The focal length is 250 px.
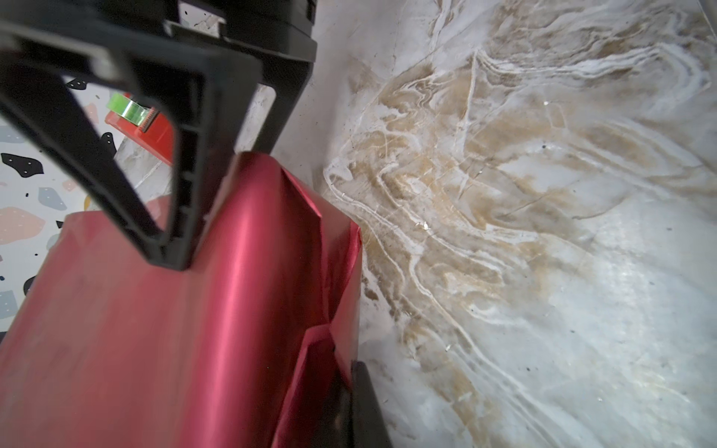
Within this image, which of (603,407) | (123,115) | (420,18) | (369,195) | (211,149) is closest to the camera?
(211,149)

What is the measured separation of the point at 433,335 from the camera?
0.12 m

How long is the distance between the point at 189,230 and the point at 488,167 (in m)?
0.15

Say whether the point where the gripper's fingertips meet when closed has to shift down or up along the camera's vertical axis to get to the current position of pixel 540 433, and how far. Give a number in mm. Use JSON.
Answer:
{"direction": "down", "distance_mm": 19}

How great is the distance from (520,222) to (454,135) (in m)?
0.07

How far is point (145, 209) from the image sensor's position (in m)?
0.09

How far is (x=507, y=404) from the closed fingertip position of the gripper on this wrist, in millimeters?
66

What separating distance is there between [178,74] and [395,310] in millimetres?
124

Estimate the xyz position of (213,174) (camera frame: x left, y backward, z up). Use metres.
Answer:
(0.040, -0.070, 0.017)

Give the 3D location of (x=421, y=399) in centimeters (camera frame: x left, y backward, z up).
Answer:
(-3.2, -11.7, -7.1)

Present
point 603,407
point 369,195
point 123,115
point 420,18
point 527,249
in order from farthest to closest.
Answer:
point 123,115 > point 420,18 > point 369,195 > point 527,249 > point 603,407

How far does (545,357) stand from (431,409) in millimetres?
53

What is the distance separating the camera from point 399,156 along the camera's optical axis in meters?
0.17

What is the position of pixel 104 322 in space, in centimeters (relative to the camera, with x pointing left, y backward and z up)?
(10.0, -10.1, -3.2)

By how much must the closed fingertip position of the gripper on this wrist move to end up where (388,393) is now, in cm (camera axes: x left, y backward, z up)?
(-1.8, -3.0, -2.1)

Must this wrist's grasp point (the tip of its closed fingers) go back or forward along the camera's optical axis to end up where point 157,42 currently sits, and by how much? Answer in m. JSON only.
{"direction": "back", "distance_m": 0.048}

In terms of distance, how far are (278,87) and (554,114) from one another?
14.9 cm

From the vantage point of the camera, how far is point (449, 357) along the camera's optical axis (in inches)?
4.64

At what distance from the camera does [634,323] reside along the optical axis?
9.5cm

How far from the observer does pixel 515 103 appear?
0.15 meters

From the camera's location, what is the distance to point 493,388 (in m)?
0.11

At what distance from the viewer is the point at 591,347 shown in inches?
3.86

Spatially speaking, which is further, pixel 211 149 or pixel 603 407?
pixel 603 407

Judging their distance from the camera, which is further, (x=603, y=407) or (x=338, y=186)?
(x=338, y=186)

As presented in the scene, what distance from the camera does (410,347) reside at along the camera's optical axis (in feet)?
0.42

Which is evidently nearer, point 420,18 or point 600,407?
point 600,407

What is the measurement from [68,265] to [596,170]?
0.873 feet
